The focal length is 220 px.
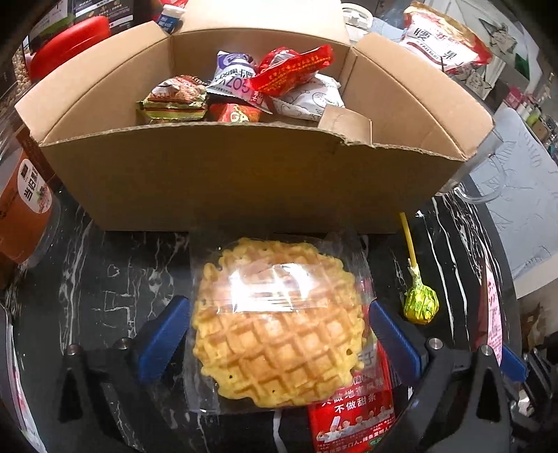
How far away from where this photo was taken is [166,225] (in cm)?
12.1

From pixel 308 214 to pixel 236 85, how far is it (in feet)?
0.454

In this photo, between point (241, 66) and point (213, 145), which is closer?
point (213, 145)

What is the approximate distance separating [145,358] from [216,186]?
0.076 m

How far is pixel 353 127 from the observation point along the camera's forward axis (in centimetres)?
14.7

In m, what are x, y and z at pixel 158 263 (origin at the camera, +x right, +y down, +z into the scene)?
(-0.076, 0.018, 0.121)

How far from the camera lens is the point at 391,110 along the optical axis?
148 millimetres

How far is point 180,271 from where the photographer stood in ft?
0.397

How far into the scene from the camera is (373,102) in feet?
0.569

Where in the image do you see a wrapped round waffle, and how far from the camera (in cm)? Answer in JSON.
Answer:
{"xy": [275, 355], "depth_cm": 8.1}

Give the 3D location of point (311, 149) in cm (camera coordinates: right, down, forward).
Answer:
(1.2, -3.0, 7.0)

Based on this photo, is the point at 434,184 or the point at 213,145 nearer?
the point at 213,145

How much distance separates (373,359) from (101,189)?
176 millimetres

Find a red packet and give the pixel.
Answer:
(352, 418)

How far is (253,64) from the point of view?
0.575 ft

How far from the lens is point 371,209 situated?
0.115 metres

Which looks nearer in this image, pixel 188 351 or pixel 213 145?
pixel 213 145

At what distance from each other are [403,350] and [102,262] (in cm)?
18.1

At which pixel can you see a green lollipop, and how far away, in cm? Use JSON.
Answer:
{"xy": [420, 303], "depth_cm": 11.1}

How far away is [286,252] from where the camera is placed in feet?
0.340
